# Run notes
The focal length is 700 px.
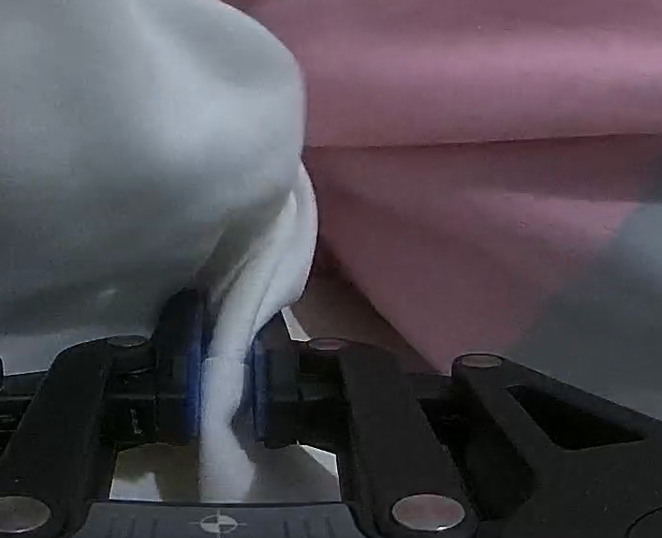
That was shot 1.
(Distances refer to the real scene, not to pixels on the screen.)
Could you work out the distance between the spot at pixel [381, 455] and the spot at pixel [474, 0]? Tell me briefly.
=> I get 5.0 in.
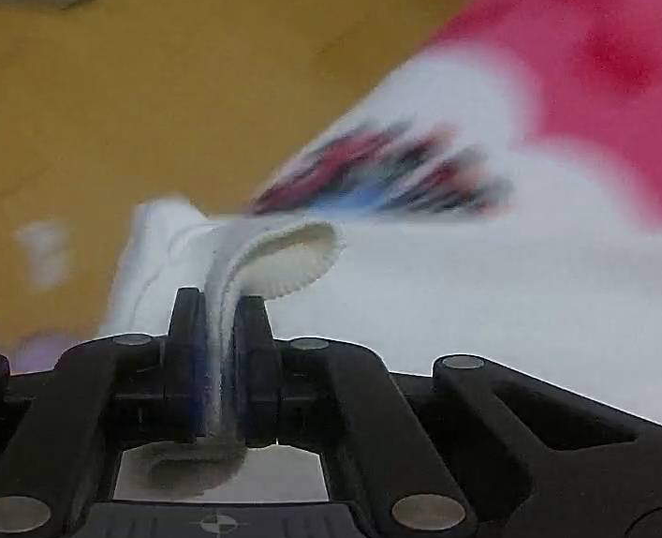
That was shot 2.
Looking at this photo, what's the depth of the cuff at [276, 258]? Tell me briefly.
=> Roughly 6.4 in.
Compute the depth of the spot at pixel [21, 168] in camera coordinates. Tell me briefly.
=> The spot at pixel [21, 168] sits about 30.8 in away.
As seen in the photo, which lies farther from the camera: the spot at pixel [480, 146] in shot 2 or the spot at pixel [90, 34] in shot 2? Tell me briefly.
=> It would be the spot at pixel [90, 34] in shot 2.
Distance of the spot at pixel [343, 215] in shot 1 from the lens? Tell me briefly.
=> Maybe 8.3 in.
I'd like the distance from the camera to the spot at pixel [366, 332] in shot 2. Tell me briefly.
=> Looks like 9.9 in.
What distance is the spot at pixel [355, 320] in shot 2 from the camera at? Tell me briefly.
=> Approximately 9.9 in.
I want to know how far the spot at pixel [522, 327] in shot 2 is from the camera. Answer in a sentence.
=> The camera is 10.2 in from the spot at pixel [522, 327] in shot 2.
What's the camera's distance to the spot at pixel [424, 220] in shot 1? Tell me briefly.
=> It's 8.0 in away.
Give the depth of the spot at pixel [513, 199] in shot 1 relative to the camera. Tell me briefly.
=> About 7.0 in from the camera.
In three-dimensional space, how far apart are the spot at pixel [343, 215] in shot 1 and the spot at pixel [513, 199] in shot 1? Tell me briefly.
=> Roughly 2.2 in.
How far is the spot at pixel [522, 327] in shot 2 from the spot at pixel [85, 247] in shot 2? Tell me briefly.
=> Somewhere around 23.7 in.
